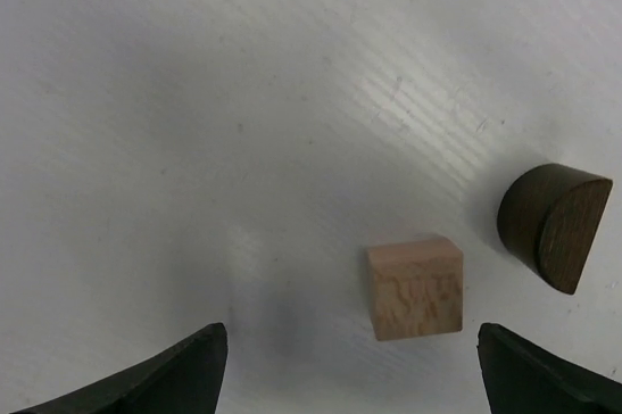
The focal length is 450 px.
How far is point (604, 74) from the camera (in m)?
0.138
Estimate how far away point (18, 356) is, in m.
0.154
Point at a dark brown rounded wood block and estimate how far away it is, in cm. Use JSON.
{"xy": [550, 210], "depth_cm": 12.3}
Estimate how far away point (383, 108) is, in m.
0.135
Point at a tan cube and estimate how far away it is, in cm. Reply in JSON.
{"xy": [416, 279], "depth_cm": 14.2}
